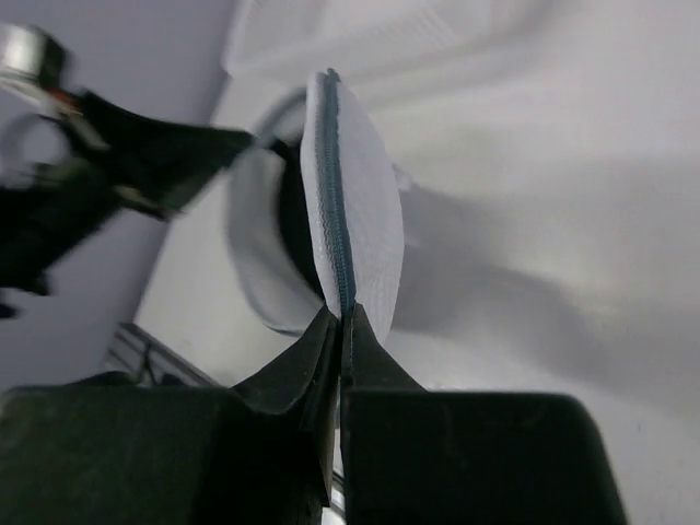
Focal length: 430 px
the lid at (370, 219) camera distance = 6.3 inches.
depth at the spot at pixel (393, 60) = 19.2 inches.
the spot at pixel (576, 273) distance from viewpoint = 12.9 inches.
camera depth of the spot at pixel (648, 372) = 11.2 inches.
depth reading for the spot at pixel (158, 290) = 27.3 inches.
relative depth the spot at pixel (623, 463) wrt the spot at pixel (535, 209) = -3.3 inches.
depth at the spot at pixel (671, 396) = 10.8 inches.
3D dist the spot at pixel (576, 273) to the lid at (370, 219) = 9.3 inches.
